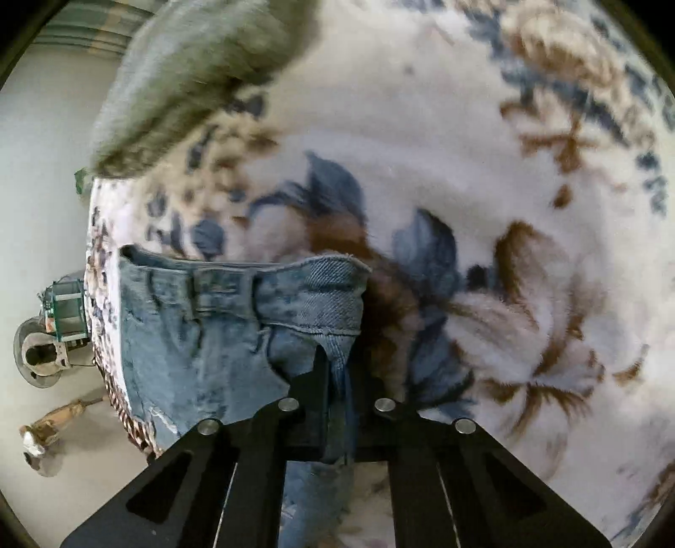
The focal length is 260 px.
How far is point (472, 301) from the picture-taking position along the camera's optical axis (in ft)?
0.31

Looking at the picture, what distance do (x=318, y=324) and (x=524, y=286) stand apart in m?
0.09

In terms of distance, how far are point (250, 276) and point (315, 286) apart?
0.137ft

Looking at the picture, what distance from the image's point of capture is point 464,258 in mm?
95

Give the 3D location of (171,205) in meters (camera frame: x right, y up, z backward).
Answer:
(-0.146, 0.073, -0.194)

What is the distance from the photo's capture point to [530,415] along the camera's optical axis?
8.1 cm

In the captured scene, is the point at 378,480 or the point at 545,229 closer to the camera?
the point at 545,229

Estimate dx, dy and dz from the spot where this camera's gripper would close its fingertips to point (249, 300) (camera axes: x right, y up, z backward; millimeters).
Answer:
(-48, 28, -11)

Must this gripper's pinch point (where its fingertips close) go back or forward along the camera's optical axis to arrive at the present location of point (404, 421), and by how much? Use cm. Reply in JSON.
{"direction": "back", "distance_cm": 6.2}

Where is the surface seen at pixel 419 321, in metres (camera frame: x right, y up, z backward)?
(0.038, -0.016, -0.108)

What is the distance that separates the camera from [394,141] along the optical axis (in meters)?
0.10

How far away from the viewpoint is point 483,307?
9.3 cm

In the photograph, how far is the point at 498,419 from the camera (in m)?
0.09

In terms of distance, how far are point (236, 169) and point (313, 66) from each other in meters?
0.09

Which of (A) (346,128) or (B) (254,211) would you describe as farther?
(B) (254,211)

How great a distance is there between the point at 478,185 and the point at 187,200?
203mm

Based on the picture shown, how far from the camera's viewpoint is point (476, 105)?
0.265 feet

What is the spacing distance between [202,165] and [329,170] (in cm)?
11.8

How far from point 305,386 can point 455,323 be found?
6.6 centimetres

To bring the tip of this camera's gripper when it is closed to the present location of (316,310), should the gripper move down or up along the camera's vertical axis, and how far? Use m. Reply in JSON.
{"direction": "up", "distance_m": 0.025}

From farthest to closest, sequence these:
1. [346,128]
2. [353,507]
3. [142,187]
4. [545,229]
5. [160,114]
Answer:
1. [142,187]
2. [160,114]
3. [353,507]
4. [346,128]
5. [545,229]

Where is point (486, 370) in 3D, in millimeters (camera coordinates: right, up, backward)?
(66, -36, -93)

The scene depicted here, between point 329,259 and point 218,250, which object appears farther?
point 218,250

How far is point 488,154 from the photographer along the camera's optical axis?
0.271 feet

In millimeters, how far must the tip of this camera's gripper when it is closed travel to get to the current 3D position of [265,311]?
44

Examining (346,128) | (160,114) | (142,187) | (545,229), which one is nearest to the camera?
(545,229)

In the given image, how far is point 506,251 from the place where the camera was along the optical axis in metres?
0.09
